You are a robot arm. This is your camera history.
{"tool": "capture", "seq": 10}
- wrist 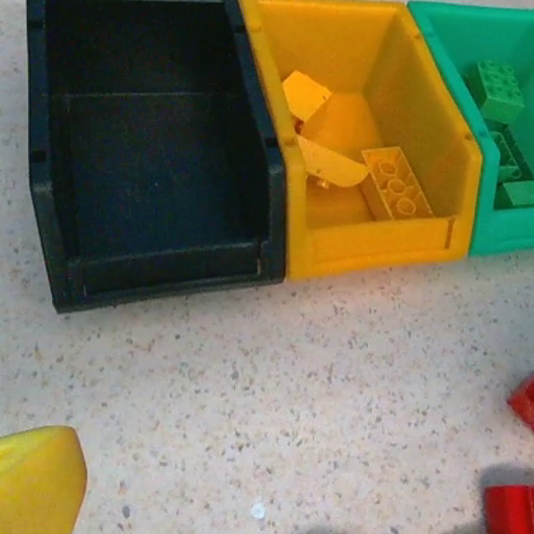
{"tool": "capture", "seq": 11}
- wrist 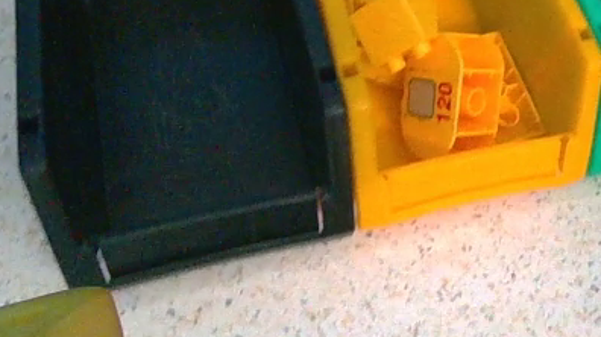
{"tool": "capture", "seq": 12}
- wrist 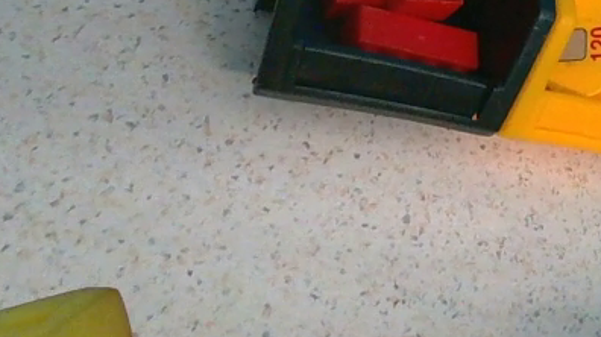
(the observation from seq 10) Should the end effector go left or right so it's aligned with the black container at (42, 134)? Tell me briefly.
My answer: left.
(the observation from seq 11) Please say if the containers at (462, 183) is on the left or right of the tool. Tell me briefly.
Pretty sure it's right.
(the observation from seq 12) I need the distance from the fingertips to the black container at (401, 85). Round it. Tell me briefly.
roughly 7 inches
